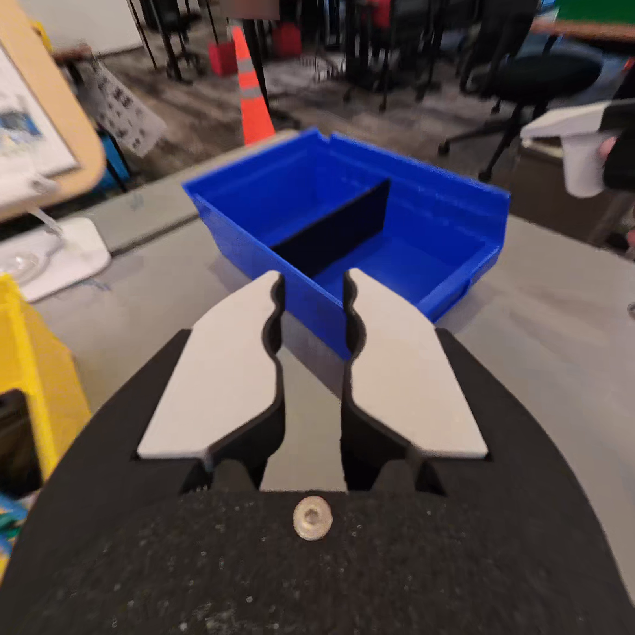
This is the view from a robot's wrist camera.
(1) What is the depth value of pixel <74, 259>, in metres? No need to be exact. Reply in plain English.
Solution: I'd say 0.4 metres.
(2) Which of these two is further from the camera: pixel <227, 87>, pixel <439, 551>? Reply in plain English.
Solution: pixel <227, 87>
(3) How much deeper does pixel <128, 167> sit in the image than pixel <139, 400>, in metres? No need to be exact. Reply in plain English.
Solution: About 2.1 metres.
